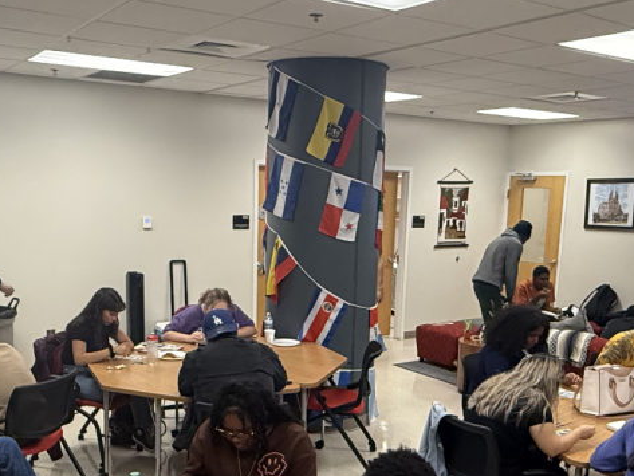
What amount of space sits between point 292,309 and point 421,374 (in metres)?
2.78

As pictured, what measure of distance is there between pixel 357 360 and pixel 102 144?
12.2 feet

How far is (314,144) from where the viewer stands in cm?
600

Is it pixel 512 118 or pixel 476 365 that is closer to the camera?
pixel 476 365

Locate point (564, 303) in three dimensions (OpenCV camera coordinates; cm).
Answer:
(355, 99, 1044)

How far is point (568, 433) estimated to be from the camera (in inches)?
149

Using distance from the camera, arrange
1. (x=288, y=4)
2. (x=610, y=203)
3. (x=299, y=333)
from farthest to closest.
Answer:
(x=610, y=203)
(x=299, y=333)
(x=288, y=4)

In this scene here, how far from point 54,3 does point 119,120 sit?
3.60 meters

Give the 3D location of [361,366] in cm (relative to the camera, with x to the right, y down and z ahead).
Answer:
(36, 108, 590)

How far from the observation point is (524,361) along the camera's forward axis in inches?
154

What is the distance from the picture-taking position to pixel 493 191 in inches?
444

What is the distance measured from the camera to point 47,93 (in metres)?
7.45

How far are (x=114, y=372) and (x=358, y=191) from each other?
2434 millimetres

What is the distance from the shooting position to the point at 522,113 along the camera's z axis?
9.65 m

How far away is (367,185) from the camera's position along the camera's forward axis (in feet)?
19.8

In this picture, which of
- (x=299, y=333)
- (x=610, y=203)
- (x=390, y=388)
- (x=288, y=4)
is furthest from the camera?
(x=610, y=203)

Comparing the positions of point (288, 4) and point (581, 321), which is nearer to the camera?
point (288, 4)

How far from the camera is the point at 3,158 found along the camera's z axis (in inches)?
284

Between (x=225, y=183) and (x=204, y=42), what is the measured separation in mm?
3280

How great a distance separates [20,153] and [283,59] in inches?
119

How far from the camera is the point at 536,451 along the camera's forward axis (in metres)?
3.80

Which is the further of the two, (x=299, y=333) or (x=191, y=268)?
(x=191, y=268)

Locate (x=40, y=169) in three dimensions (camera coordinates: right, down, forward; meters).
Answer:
(-2.82, -0.66, 7.44)
